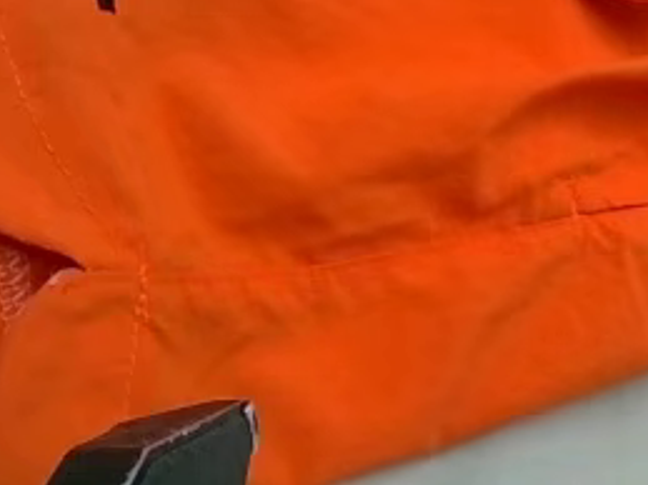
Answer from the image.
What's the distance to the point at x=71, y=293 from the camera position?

16.9cm.

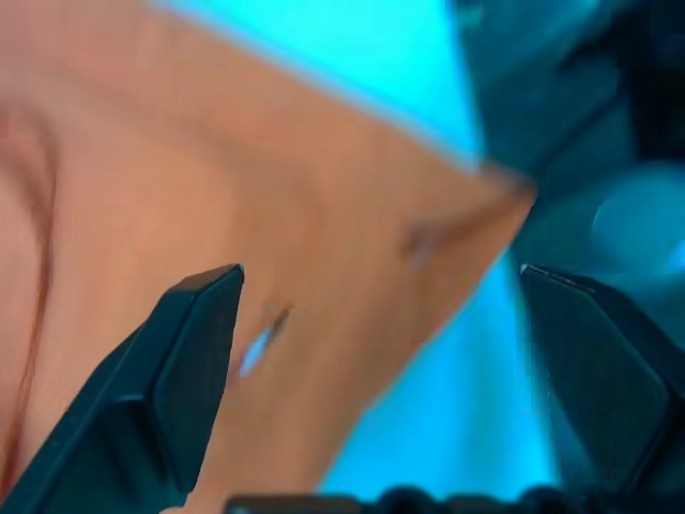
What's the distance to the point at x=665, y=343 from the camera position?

6.7cm.

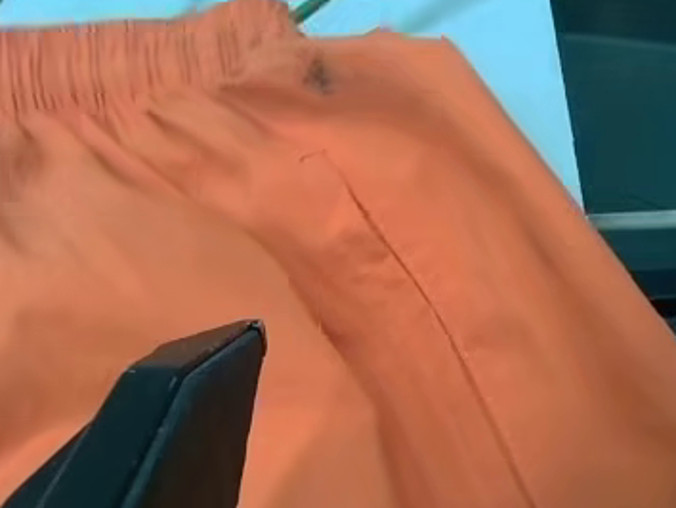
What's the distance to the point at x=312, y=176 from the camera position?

19.1cm.

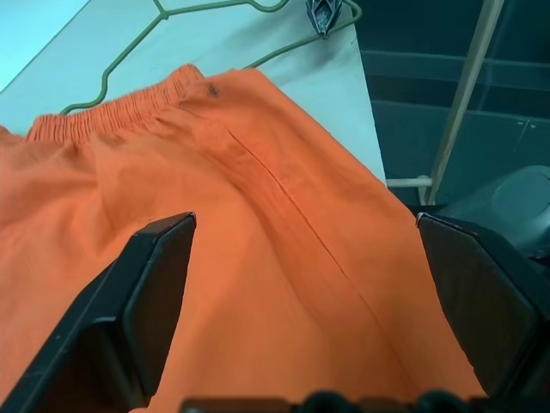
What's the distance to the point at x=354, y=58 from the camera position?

29.8cm.

